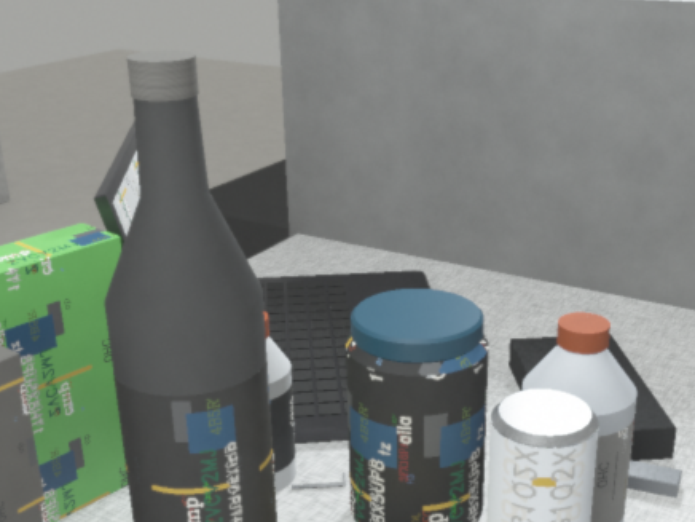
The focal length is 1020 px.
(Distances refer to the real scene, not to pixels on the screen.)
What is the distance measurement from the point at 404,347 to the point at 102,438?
0.223m

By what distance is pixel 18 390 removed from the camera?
1.425 feet

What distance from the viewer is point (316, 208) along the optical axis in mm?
1132

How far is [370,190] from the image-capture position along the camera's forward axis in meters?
1.086

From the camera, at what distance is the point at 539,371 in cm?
58.9

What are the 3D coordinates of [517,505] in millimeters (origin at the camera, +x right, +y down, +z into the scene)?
(83, 119, 487)

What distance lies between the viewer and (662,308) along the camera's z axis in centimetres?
93.7

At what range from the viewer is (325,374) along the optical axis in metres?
0.803

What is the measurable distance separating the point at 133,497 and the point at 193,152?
18.3 cm

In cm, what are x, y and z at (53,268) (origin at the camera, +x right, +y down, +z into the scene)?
(-17.0, 0.5, 60.8)

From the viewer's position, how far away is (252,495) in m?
0.521

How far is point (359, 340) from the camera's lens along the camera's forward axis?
58.2cm

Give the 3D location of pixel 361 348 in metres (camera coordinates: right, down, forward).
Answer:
(0.008, 0.051, 0.586)

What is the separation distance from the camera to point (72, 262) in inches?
24.28
